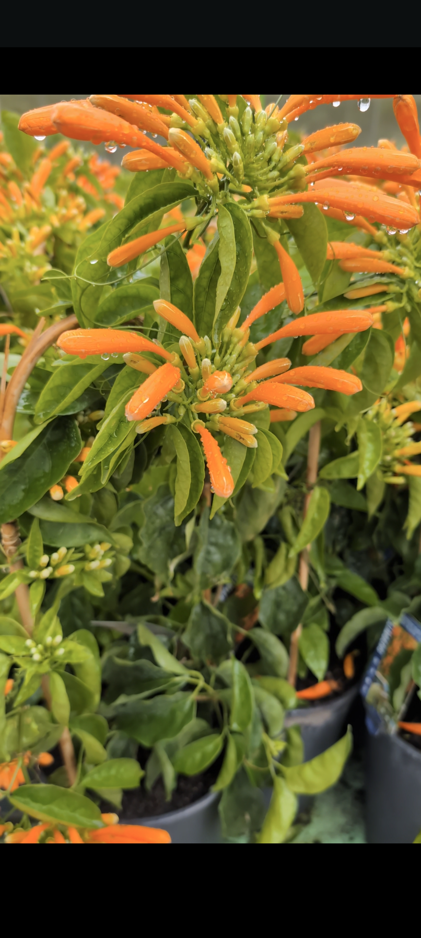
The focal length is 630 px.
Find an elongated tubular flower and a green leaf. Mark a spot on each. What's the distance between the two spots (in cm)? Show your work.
Elongated tubular flower: at (322, 324), depth: about 32.2 cm
Green leaf: at (237, 271), depth: about 30.4 cm
Gap in the image plane: about 4.9 cm
Depth gap = 32.2 - 30.4 = 1.8 cm
Distance = sqrt(gap in the image plane^2 + depth gap^2) = sqrt(4.9^2 + 1.8^2) = 5.2 cm
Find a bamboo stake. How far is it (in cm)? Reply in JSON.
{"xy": [305, 553], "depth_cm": 57.7}
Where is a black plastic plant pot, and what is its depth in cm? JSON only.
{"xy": [189, 822], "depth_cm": 57.6}
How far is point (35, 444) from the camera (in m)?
0.387
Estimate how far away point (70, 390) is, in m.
0.378
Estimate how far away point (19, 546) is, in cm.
42.0
